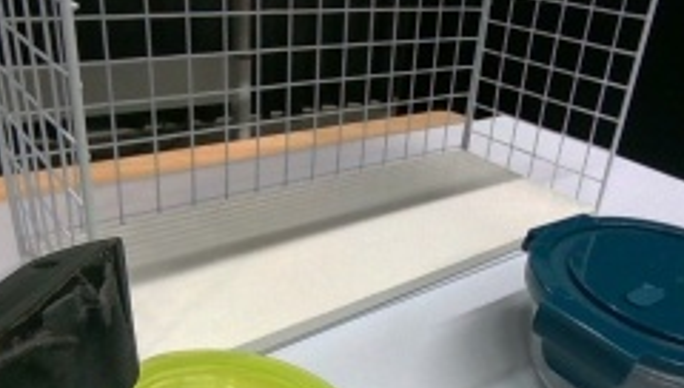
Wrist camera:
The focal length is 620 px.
Relative to the camera, the spot at <417, 386> sits at a depth of 31.1 centimeters.
A string stretched from the spot at <380, 261> to the spot at <232, 212> would measure 11.7 centimeters.
In this photo, of the spot at <218, 269> and the spot at <354, 164>, the one closer to the camera is the spot at <218, 269>.
The distance between the lens and the spot at <198, 309> is 33.6 centimeters.
Weighing the spot at <232, 212> against the spot at <223, 166> for camera distance, the nearer is the spot at <232, 212>.
In this image, the depth of the spot at <380, 261> is roughly 39.8 centimeters.
